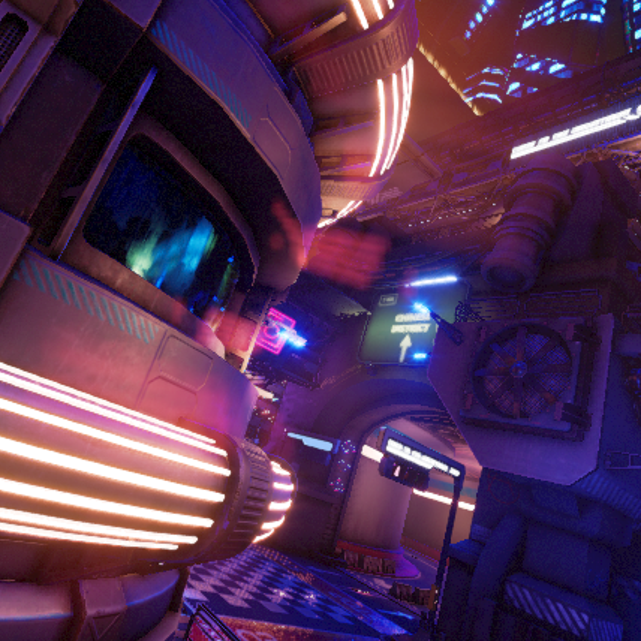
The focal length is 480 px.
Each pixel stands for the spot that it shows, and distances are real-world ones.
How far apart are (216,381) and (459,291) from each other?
2721 centimetres

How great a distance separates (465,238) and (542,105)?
81.9 ft

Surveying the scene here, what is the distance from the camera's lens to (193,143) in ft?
12.8

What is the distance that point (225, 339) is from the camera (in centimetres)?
633

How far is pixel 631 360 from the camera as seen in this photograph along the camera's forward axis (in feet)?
60.6

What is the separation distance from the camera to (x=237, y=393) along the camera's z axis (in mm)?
4375

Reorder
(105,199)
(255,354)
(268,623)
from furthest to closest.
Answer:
(255,354) → (268,623) → (105,199)

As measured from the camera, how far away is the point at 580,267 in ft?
82.0

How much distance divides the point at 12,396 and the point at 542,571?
2140 cm

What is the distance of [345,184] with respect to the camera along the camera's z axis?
6.70 m

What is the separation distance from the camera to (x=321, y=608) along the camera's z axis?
21.1 m

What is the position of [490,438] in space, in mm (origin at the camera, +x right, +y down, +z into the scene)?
(6444, 4493, 19417)

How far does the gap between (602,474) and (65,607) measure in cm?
1789

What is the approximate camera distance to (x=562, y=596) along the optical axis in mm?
18168

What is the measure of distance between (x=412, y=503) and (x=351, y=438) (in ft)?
151

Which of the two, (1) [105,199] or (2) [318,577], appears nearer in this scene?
(1) [105,199]

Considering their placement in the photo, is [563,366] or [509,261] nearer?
[563,366]

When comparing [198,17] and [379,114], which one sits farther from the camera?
[379,114]

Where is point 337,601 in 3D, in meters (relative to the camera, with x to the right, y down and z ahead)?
(0.69, 13.32, 23.61)

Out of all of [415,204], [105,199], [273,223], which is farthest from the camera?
[415,204]

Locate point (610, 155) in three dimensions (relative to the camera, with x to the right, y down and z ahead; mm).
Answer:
(26070, -15147, 45593)

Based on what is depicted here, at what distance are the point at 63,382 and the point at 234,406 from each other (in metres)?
1.82

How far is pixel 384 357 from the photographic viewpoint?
104 feet
